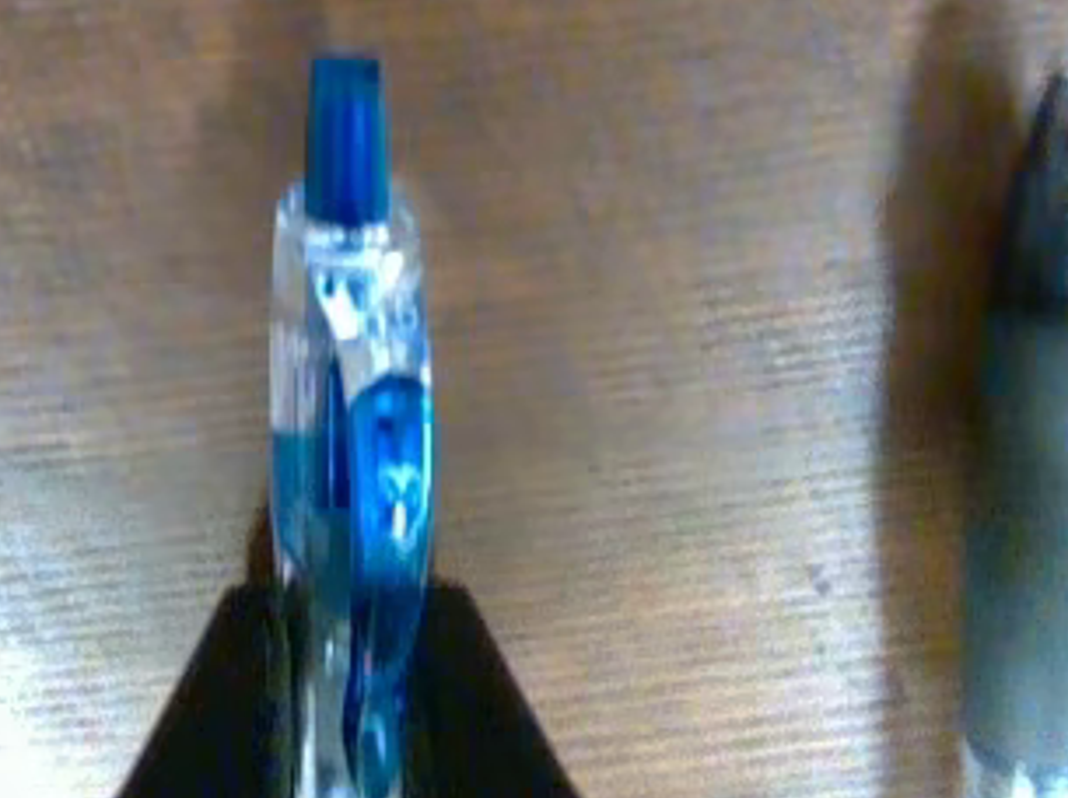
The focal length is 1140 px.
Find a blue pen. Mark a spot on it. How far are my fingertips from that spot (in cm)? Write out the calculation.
Where the fingertips would meet: pixel (359, 647), depth ~ 9.5 cm
Blue pen: pixel (351, 379), depth ~ 8.2 cm
Ahead = object depth - fingertip depth = 8.2 - 9.5 = -1.3 cm
Right of the fingertips ~ 0.0 cm
Down from the fingertips ~ -2.4 cm
Distance = sqrt(ahead**2 + right**2 + down**2) = sqrt((-1.3)**2 + 0.0**2 + (-2.4)**2) = 2.7 cm
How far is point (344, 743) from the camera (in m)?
0.086
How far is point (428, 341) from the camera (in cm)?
9.1
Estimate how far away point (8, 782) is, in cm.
10.5
